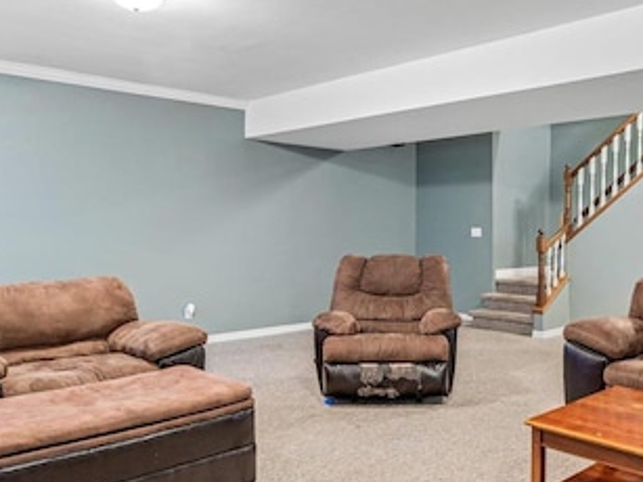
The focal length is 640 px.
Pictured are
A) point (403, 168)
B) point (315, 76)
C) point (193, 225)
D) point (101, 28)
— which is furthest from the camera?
point (403, 168)

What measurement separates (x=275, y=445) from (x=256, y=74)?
3.39 m

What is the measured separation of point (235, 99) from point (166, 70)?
4.00ft

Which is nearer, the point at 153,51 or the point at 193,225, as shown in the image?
the point at 153,51

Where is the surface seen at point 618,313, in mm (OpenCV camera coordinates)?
(3138, 767, 6363)

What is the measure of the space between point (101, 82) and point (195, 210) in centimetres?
145

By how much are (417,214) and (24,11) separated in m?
5.40

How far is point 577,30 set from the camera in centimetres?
392

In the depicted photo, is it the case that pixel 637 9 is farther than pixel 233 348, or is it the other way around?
pixel 233 348

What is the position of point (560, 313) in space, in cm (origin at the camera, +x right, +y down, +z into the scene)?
(266, 81, 682)

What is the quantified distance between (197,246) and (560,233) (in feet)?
12.7

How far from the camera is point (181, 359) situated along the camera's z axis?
3.91 metres

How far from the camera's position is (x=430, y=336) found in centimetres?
443

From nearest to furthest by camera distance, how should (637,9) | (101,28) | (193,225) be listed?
(637,9) < (101,28) < (193,225)

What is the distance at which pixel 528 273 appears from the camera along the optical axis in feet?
26.2

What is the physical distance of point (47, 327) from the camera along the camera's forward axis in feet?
13.5

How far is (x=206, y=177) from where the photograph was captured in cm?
694

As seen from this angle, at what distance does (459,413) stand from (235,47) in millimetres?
3119

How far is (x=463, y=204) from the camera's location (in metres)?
8.03

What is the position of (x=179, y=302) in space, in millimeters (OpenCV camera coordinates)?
(-1349, 610, 6798)

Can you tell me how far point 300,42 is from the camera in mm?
4795

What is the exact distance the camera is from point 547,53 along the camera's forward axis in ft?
13.5

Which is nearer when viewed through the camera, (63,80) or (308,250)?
(63,80)
